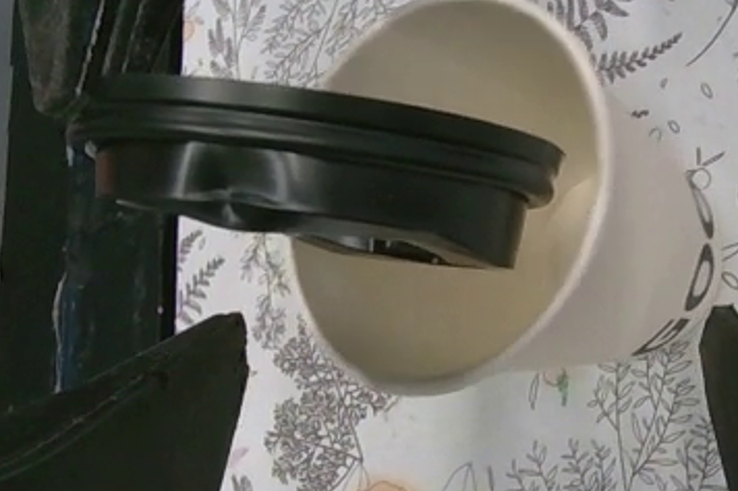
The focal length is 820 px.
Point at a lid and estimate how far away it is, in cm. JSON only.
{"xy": [345, 172], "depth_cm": 12.0}
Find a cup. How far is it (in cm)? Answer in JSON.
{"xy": [436, 52], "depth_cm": 18.8}
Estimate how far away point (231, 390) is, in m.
0.141
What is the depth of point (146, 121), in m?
0.117
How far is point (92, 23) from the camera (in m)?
0.120
